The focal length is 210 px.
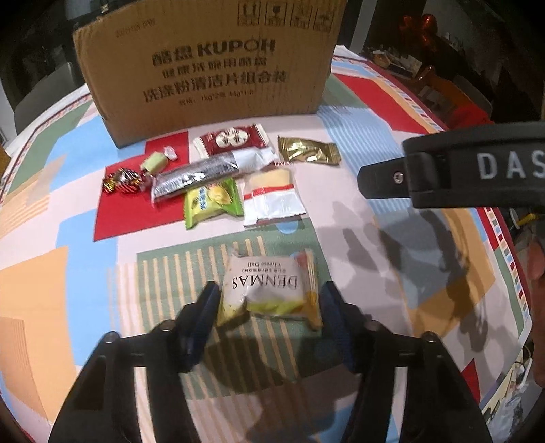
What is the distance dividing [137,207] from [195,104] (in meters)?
0.109

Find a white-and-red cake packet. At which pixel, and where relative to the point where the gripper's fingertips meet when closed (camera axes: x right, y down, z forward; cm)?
(273, 198), offset (0.2, -5.8, 1.3)

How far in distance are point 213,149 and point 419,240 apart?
0.200 metres

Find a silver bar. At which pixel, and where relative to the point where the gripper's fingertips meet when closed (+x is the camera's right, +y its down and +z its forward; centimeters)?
(204, 172), offset (-4.9, -7.9, 1.7)

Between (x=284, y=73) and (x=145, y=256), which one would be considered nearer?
(x=145, y=256)

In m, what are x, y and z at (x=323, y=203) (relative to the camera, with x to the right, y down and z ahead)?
(0.043, -0.022, 0.162)

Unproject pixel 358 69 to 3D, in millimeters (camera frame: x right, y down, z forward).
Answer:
(202, -368, 339)

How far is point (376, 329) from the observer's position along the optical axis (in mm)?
71

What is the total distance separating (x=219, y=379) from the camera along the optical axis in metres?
0.103

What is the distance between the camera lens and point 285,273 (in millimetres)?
107

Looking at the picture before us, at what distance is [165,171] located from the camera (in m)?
0.148

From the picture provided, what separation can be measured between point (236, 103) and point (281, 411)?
0.255 meters

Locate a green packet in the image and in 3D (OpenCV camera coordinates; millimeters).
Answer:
(211, 199), at (-40, -22, 140)

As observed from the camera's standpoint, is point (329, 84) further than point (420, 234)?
Yes

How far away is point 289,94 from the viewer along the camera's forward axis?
18.0 cm

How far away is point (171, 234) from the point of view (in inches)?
5.53

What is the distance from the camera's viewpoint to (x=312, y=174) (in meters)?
0.173

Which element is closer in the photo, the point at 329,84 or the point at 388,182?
the point at 388,182

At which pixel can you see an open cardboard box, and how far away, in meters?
(211, 68), 0.132 meters

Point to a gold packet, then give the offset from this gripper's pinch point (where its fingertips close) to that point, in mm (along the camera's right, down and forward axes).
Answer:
[308,151], offset (35, -107, 46)

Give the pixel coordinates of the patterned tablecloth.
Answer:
(68,273)

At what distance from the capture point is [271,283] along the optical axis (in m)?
0.103

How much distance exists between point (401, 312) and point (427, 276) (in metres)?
0.045
